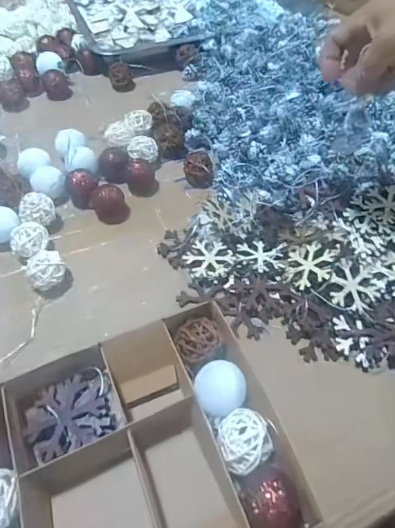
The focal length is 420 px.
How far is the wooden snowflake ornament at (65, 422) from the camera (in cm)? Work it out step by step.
Edges: (24, 435), (110, 396)
Actual span ≈ 6.7 cm
Span in the image = sqrt((110 - 24)^2 + (435 - 396)^2) = 94 px
Distance from the camera = focal length * actual span / span in the image = 420 * 6.7 / 94 = 29.9 cm
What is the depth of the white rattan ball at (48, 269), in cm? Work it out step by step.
Edges: (28, 280), (63, 261)
Actual span ≈ 4.0 cm
Span in the image = sqrt((63 - 28)^2 + (280 - 261)^2) = 40 px
Distance from the camera = focal length * actual span / span in the image = 420 * 4.0 / 40 = 42.0 cm
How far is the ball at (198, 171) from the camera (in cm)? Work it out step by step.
Edges: (199, 149), (199, 189)
Actual span ≈ 4.9 cm
Span in the image = 189 - 149 = 40 px
Distance from the camera = focal length * actual span / span in the image = 420 * 4.9 / 40 = 51.5 cm
